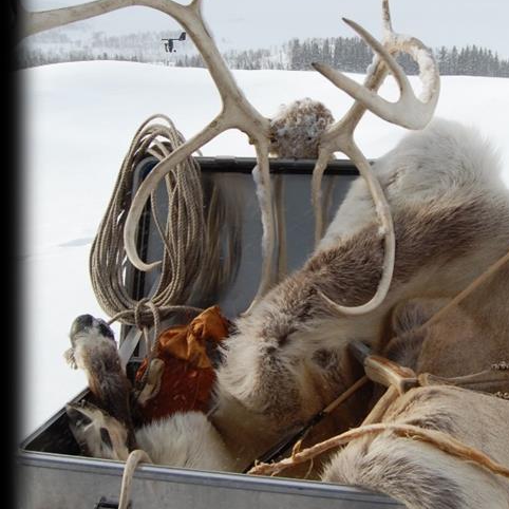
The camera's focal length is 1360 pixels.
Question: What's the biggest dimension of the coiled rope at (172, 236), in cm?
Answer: 43

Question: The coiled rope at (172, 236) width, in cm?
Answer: 20

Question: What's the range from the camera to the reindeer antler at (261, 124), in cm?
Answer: 233

